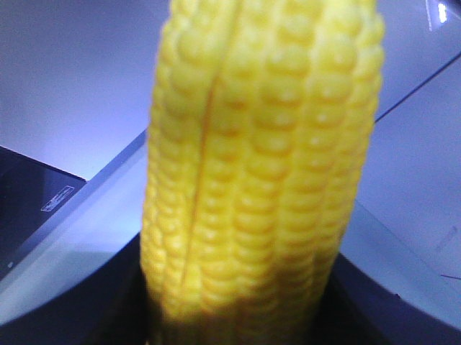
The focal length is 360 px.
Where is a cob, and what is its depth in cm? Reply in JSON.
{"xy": [268, 84], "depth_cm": 6.3}
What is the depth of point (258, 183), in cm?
6.9
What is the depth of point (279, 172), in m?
0.068
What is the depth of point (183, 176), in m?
0.072
